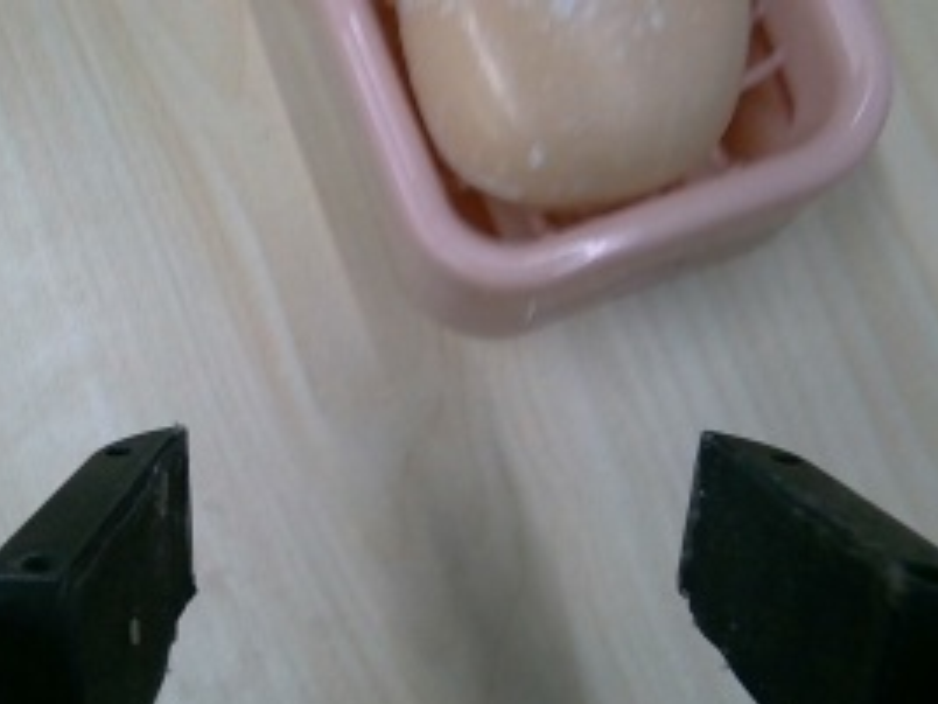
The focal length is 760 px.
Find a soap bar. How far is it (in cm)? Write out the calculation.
Location: (579, 92)
Opposite edges: (421, 105), (733, 105)
Span in pixels = 733 - 421 = 312 px
True span ≈ 5.0 cm
Depth = focal length * true span / span in pixels = 760 * 5.0 / 312 = 12.2 cm
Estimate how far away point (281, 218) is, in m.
0.16
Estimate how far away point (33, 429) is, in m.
0.16
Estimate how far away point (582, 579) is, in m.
0.15
